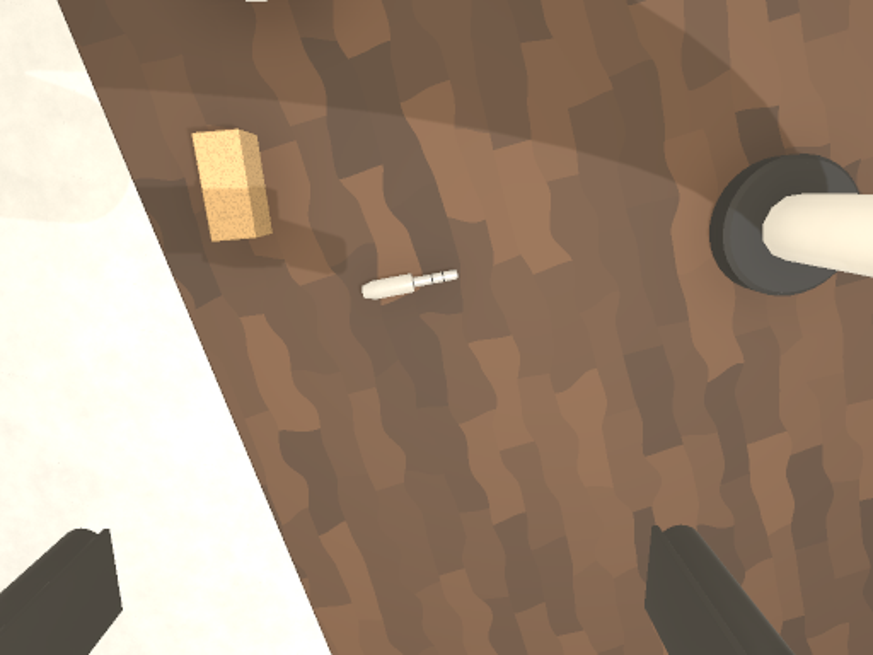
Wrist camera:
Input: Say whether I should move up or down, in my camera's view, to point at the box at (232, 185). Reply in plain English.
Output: The gripper should go up.
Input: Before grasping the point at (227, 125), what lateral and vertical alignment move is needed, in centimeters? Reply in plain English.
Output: It needs 12.1 centimeters to the left and 11.0 centimeters up.
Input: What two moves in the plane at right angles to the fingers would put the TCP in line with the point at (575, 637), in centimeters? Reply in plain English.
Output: Move 12.3 centimeters to the right and 28.1 centimeters down.
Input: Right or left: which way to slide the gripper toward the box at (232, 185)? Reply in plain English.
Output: My answer: left.
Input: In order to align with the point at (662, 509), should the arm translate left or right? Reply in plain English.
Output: Going by the photo, right.
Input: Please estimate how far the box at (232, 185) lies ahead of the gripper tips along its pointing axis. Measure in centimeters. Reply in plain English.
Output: About 23.6 centimeters.
